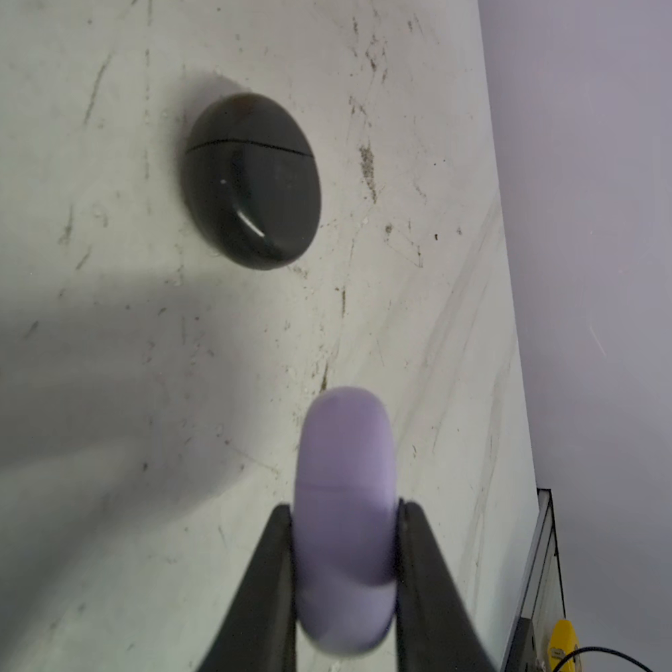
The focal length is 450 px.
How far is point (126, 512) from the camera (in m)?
0.104
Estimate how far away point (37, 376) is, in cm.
9.1
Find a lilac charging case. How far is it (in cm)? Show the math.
Pixel: (344, 483)
Opposite edges: (292, 520), (395, 520)
Size in pixels = 395 - 292 = 103 px
Actual size ~ 1.9 cm
Distance = focal length * actual size / size in pixels = 450 * 1.9 / 103 = 8.3 cm
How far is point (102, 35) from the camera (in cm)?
11.2
